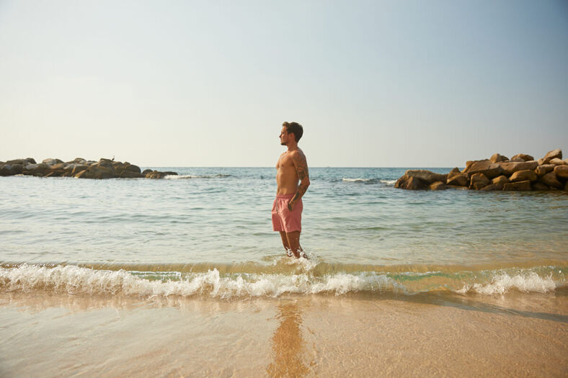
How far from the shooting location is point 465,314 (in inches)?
118

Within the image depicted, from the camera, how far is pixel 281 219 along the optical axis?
15.0ft

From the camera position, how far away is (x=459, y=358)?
2.25 m

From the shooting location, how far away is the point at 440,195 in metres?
15.8

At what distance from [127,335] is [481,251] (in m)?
5.36

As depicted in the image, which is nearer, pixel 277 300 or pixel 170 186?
pixel 277 300

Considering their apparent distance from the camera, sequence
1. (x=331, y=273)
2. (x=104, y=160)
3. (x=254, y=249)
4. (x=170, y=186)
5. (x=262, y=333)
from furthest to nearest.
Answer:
(x=104, y=160), (x=170, y=186), (x=254, y=249), (x=331, y=273), (x=262, y=333)

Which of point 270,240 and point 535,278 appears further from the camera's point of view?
point 270,240

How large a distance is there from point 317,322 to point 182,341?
115 centimetres

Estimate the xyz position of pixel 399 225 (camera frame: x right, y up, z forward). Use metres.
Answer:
(2.87, -0.90, 7.90)

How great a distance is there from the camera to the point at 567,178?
1677 centimetres

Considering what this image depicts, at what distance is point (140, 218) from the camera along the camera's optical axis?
852 centimetres

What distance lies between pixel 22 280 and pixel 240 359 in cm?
327

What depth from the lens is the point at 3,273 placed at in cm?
396

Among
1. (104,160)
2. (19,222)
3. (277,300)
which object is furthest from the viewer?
(104,160)

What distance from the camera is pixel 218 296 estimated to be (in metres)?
3.52

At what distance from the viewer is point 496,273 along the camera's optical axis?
4059 millimetres

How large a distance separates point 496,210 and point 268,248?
335 inches

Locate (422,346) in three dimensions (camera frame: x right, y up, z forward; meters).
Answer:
(1.05, -1.20, 2.42)

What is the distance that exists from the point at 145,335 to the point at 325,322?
1517 millimetres

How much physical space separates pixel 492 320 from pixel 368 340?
125cm

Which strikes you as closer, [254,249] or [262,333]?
[262,333]

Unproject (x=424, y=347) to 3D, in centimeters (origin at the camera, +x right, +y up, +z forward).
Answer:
(107, -120, 241)
